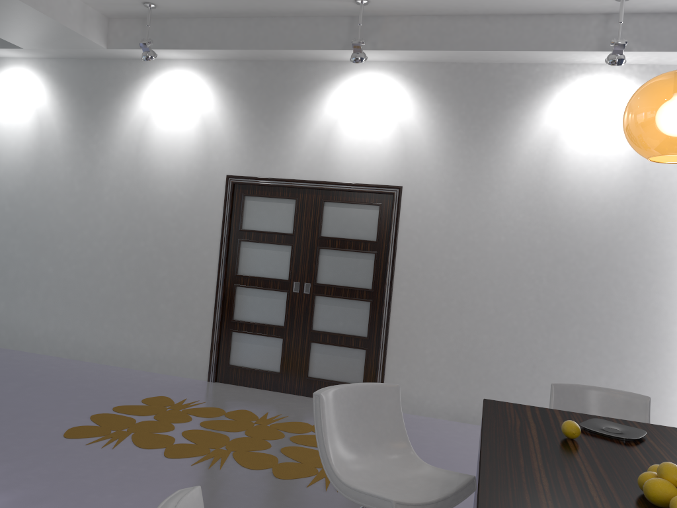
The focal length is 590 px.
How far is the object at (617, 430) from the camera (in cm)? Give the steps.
Edge pixels: (583, 421), (642, 437)
Real span ≈ 25.5 cm
Apparent span = √((642 - 583)² + (437 - 421)²) = 61 px
Depth = focal length · real span / apparent span = 590 · 25.5 / 61 = 246.6 cm
